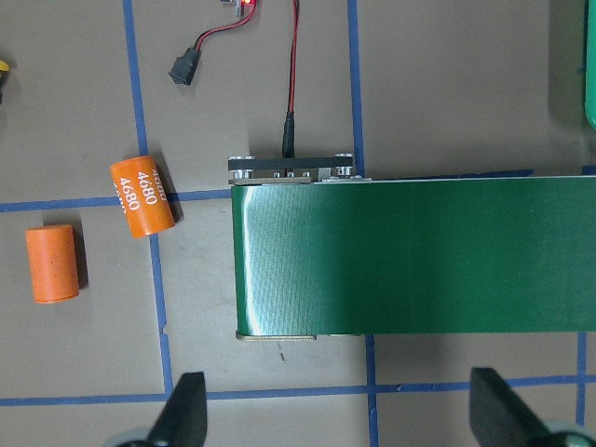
After spinning the image a half circle, would the plain orange cylinder at (x=50, y=244) lie right or left of centre? right
Which side of the frame, right or left, is free of the plain orange cylinder at (x=50, y=244)? right
